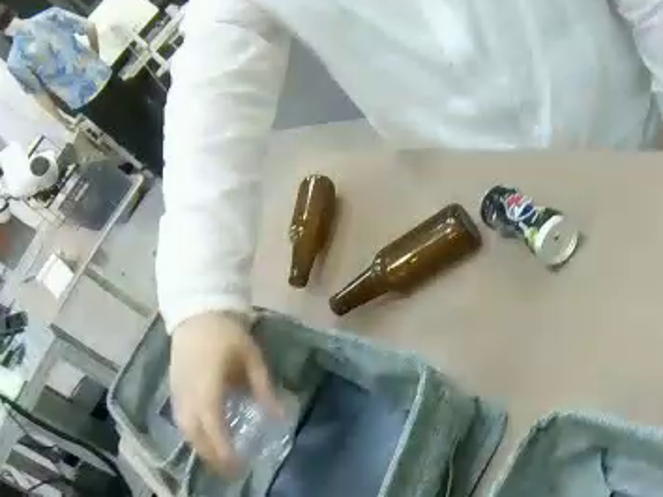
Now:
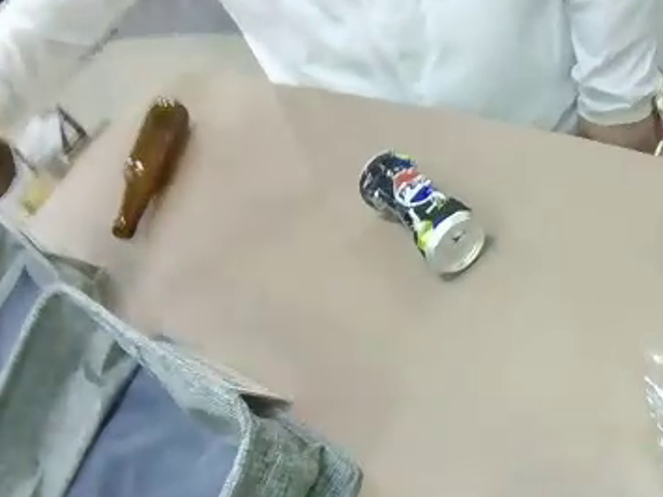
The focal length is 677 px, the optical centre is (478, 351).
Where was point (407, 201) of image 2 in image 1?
[516, 217]
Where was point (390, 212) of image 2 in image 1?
[506, 230]
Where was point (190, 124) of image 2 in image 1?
[336, 194]
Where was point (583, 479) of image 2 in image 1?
out of view
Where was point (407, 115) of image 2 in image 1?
[508, 158]
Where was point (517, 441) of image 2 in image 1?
[617, 368]
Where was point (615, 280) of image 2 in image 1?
out of view
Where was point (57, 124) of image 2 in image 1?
hidden
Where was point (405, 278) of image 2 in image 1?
[524, 275]
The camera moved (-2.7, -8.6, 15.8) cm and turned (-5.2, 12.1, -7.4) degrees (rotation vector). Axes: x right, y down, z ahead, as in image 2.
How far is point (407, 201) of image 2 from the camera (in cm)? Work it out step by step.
Match in image 1: (516, 217)
Lens distortion: small
With the camera's turn undone = (516, 217) rotated by (5.2, -12.1, 7.4) degrees = (393, 147)
Parallax in y = 147 - 201 = -54 px
Pixels from centre = 147 - 351 = -204 px
Depth = (focal length * move down - pixels from centre * move ahead) / parallax = (677 * (-8.6) - (-204) * 15.8) / (-54) = (-5822.2 - (-3223.2)) / (-54) = -2599 / (-54) = 48.1 cm
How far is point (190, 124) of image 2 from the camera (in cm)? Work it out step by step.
Match in image 1: (336, 194)
Lens distortion: too large to triangulate
Estimated depth ≈ 74.4 cm
